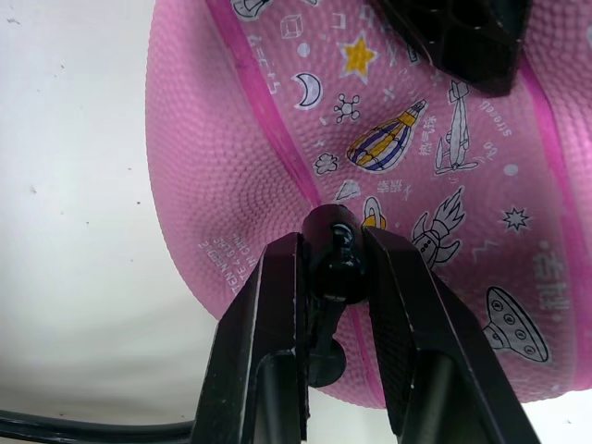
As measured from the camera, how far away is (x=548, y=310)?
7.8 centimetres

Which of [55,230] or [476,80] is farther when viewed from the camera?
[55,230]

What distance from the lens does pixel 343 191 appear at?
107 millimetres

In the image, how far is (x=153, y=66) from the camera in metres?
0.085

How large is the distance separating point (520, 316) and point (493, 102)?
0.165 ft

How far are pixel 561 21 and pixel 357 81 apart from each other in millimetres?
40

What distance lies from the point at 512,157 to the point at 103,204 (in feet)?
0.507

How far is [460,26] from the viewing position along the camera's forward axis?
7.2cm

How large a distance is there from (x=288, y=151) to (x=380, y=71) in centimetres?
2.9

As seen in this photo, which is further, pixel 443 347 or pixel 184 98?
pixel 184 98

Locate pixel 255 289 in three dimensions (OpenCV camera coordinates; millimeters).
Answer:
(-8, 14, 73)

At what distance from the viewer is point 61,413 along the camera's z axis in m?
0.148

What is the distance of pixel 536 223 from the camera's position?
79mm

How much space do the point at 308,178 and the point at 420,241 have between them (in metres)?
0.036

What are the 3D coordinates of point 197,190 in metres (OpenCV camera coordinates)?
(-0.026, -0.007, 0.094)

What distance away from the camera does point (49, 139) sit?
0.495 feet

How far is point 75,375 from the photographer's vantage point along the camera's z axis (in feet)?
0.496

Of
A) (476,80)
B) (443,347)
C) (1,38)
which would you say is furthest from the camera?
(1,38)

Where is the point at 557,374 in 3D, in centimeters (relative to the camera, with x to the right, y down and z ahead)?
(5.8, 3.5, 7.9)

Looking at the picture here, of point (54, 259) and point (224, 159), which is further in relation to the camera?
point (54, 259)

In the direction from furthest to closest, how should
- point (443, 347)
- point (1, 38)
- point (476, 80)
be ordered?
point (1, 38) → point (476, 80) → point (443, 347)

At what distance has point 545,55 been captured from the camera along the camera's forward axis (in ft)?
0.235

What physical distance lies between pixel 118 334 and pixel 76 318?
0.061 ft
